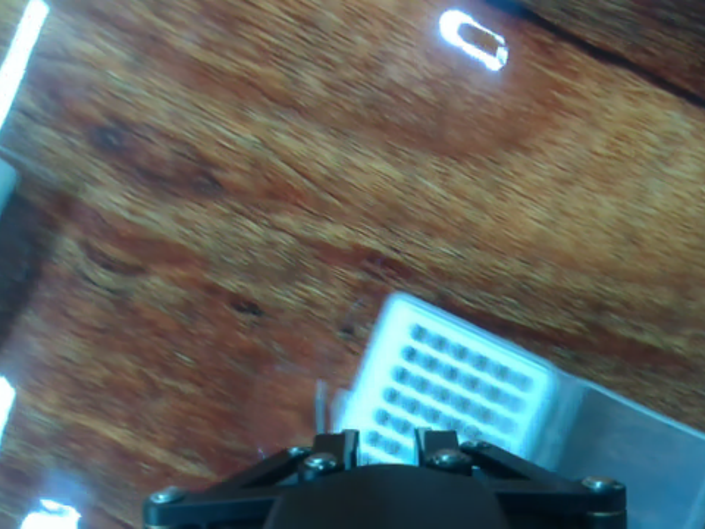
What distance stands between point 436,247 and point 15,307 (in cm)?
23.1

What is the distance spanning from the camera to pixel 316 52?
0.37m

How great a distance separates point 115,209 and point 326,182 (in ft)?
0.38

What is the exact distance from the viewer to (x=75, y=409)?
14.65 inches

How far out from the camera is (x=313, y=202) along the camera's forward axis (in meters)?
0.37

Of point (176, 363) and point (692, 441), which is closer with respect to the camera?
point (692, 441)

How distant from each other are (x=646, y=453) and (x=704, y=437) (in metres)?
0.03

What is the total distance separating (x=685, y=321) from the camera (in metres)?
0.35

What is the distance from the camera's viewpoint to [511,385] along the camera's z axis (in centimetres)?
30.5

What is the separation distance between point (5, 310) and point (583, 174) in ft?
1.06

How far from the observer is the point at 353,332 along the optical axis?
365 mm

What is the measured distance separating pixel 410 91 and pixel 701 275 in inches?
7.46

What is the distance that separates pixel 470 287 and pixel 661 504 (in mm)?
149

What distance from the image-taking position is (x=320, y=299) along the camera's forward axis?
366 mm

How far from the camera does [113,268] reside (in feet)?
1.22

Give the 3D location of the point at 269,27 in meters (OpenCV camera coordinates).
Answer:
(-0.045, -0.130, 0.368)

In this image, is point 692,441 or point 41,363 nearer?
point 692,441

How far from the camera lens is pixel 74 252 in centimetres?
37.3

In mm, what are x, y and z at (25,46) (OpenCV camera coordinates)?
(-178, -119, 375)

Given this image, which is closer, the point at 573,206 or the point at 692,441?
the point at 692,441

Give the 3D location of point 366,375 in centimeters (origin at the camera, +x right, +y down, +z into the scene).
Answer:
(0.7, 5.2, 30.9)
